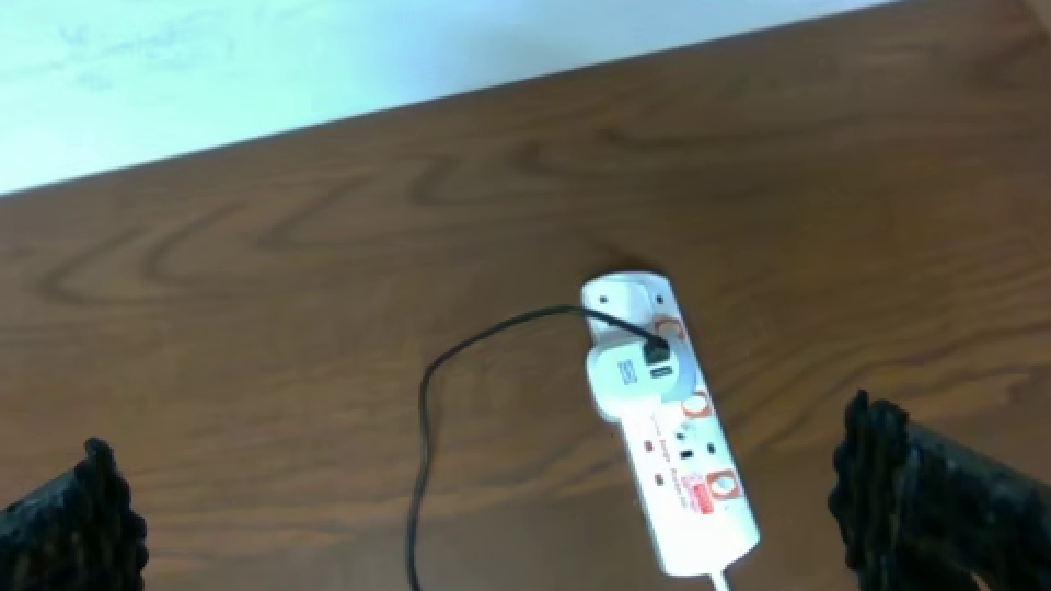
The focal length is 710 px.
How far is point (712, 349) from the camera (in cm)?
52.8
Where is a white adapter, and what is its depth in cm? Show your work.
Position in the image: (660, 408)
Opposite edges: (633, 468), (724, 435)
Apparent span = sqrt((724 - 633)^2 + (468 - 435)^2) = 97 px
Physical span ≈ 6.7 cm
Distance = focal length * physical span / apparent span = 710 * 6.7 / 97 = 49.0 cm
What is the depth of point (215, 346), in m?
0.57
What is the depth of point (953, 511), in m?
0.07
